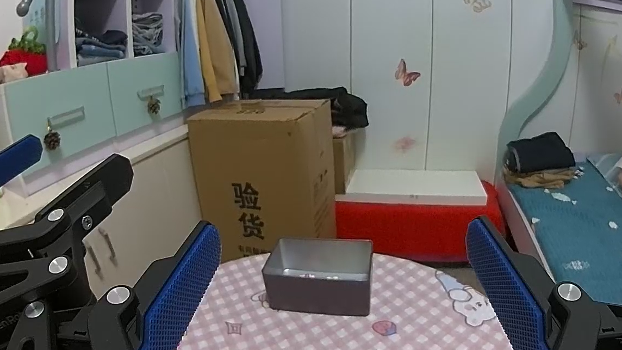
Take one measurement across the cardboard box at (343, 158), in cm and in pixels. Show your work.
Real size ≈ 27.2 cm
Edges: (343, 193), (344, 133)
Size in the image = √((344 - 343)² + (193 - 133)²) = 60 px
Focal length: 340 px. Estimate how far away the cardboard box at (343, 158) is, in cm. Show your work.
Depth = focal length · real size / size in the image = 340 · 27.2 / 60 = 154.1 cm
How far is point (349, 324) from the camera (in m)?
0.402
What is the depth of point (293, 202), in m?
1.100
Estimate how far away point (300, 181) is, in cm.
107.3
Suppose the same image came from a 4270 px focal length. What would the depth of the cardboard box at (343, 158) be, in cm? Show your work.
Depth = focal length · real size / size in the image = 4270 · 27.2 / 60 = 1935.7 cm
